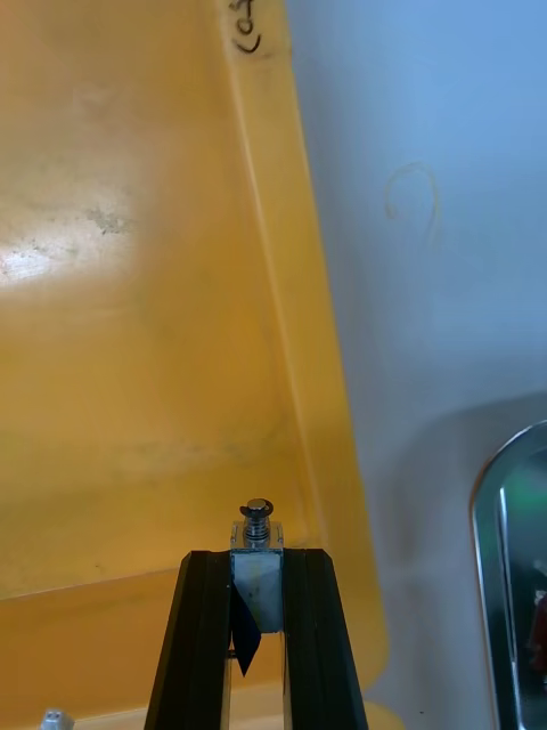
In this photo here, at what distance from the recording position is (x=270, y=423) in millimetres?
205

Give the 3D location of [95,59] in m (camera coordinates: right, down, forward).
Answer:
(-0.061, -0.107, 0.161)

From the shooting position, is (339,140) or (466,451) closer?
(339,140)

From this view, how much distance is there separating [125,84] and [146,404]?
12.7cm

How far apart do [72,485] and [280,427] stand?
10.3 centimetres

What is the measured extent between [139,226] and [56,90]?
56 millimetres

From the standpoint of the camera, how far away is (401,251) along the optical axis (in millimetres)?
186

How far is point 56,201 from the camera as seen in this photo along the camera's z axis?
0.175 metres

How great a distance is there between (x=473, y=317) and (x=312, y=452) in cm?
10.6

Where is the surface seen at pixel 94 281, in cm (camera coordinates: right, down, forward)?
(-7.0, -3.0, 18.4)

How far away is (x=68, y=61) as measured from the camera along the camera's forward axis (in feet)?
0.529

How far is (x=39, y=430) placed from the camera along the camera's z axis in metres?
0.203

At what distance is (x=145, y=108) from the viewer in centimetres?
16.6

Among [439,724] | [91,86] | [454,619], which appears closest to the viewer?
[91,86]

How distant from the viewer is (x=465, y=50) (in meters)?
0.165

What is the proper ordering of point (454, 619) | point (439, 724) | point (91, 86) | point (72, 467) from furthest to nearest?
point (439, 724) > point (454, 619) > point (72, 467) > point (91, 86)

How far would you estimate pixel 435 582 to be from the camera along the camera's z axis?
23.6 cm

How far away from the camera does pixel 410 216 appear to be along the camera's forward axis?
0.596 ft

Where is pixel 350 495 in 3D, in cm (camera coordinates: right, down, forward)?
(2.8, 4.5, 14.2)

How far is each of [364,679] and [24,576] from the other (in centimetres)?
17.0

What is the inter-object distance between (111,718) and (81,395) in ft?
0.409

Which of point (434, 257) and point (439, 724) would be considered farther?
point (439, 724)

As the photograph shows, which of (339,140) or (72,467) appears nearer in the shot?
(339,140)
